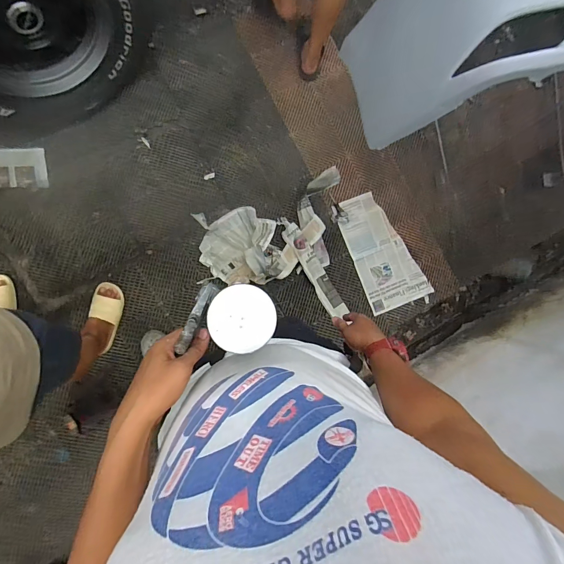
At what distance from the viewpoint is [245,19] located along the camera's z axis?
141.2 centimetres

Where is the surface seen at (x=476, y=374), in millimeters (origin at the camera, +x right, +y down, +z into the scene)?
(672, 313, 1175)

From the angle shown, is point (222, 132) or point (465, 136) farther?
point (465, 136)

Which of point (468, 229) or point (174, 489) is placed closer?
point (174, 489)

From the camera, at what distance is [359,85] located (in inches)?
44.29

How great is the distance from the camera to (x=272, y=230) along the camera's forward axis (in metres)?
1.410

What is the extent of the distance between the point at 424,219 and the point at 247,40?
1.175m

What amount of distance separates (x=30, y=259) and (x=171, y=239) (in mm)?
556

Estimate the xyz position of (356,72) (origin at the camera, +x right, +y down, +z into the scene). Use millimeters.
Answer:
(258, -733, 1116)

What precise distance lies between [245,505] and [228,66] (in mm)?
1714

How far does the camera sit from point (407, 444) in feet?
0.906

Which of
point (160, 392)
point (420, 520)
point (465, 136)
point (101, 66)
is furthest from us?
point (465, 136)

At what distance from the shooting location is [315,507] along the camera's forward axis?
22.4 cm

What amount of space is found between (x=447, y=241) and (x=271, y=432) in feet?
5.450

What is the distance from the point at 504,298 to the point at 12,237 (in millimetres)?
2282

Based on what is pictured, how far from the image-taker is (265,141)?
58.84 inches

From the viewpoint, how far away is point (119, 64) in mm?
1212

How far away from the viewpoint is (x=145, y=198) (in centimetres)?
139.7

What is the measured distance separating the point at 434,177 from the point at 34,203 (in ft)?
5.865

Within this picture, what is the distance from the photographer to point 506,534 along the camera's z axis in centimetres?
20.1

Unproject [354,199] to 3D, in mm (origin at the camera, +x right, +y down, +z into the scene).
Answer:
(336, -390, 1532)

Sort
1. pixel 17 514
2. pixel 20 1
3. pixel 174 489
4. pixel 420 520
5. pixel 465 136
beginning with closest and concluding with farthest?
pixel 420 520 → pixel 174 489 → pixel 20 1 → pixel 17 514 → pixel 465 136
